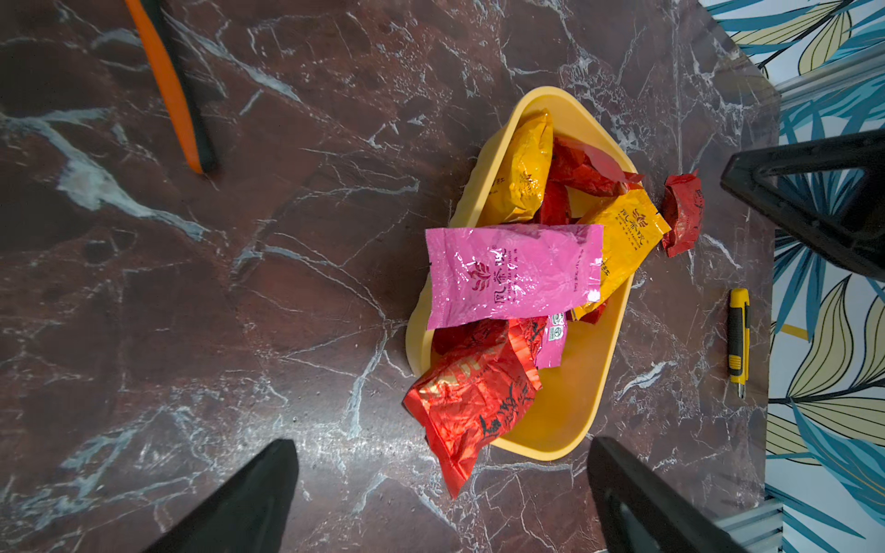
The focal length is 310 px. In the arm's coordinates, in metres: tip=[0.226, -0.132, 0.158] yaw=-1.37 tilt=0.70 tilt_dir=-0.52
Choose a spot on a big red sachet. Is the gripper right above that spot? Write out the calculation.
Big red sachet: at (474, 402)
Spot straight below the gripper: (342, 358)
Error right in the image ≈ 0.049 m
Error up in the image ≈ -0.010 m
Image right, in the arm's axes = (cos(yaw), sin(yaw)) = (cos(-1.37), sin(-1.37)) = (0.199, -0.980)
Image up, in the arm's axes = (-sin(yaw), cos(yaw)) = (0.980, 0.199)
Move = error right × image right + error up × image up = 0.049 × (0.199, -0.980) + (-0.010) × (0.980, 0.199) = (0.000, -0.050) m
Target = tip + move = (0.226, -0.132) + (0.000, -0.050) = (0.226, -0.182) m
Distance to move = √(0.000² + (-0.050)²) = 0.050 m
Lined up (within 0.02 m)? 0.050 ≥ 0.02, so no
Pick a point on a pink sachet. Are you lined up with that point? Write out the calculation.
Pink sachet: at (512, 275)
Spot straight below the gripper: (342, 358)
Error right in the image ≈ 0.075 m
Error up in the image ≈ 0.053 m
Image right, in the arm's axes = (cos(yaw), sin(yaw)) = (cos(-1.37), sin(-1.37)) = (0.199, -0.980)
Image up, in the arm's axes = (-sin(yaw), cos(yaw)) = (0.980, 0.199)
Move = error right × image right + error up × image up = 0.075 × (0.199, -0.980) + 0.053 × (0.980, 0.199) = (0.067, -0.063) m
Target = tip + move = (0.226, -0.132) + (0.067, -0.063) = (0.293, -0.195) m
Distance to move = √(0.067² + (-0.063)²) = 0.092 m
Lined up (within 0.02 m)? 0.092 ≥ 0.02, so no
